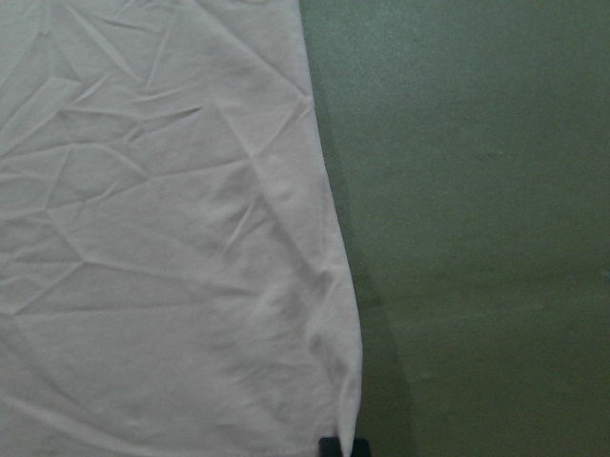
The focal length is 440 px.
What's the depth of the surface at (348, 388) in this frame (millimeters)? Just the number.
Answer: 155
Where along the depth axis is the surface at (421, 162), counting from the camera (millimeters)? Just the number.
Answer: 177
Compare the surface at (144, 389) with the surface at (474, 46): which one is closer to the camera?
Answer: surface at (144, 389)
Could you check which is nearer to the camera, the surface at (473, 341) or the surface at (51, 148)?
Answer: surface at (473, 341)
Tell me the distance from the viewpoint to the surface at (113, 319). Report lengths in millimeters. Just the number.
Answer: 168
